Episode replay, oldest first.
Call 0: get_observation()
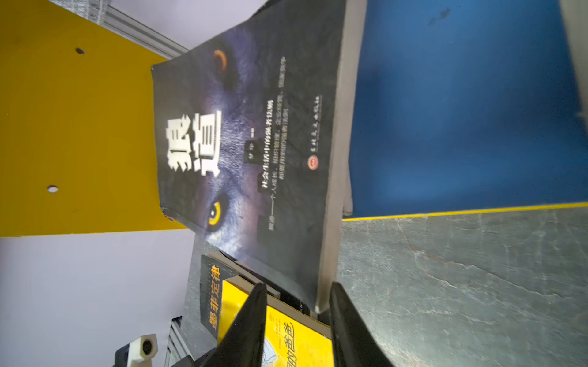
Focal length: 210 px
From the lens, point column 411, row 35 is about 11.5 centimetres away.
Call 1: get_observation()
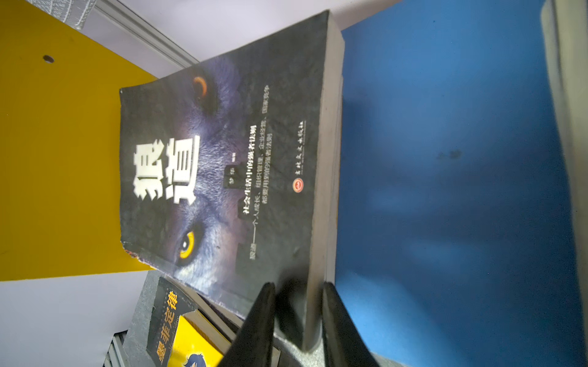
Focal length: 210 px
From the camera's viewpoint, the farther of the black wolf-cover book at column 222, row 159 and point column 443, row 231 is the black wolf-cover book at column 222, row 159.
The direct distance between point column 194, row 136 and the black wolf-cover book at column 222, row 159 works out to 3.6 centimetres.
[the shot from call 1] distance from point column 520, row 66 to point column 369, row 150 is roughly 7.3 centimetres
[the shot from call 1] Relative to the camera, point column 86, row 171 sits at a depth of 18.6 centimetres.
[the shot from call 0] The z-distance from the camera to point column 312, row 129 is 9.1 centimetres.
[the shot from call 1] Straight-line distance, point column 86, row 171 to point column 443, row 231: 27.6 centimetres.
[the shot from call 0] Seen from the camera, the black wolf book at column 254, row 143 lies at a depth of 11.8 centimetres.
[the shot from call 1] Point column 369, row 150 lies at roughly 12.6 centimetres from the camera.
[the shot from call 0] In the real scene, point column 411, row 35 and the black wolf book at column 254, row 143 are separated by 10.4 centimetres, point to point.
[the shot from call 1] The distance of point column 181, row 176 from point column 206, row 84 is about 6.5 centimetres.
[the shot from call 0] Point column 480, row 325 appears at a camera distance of 18.1 centimetres.
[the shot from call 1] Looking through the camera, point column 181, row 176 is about 15.4 centimetres away.
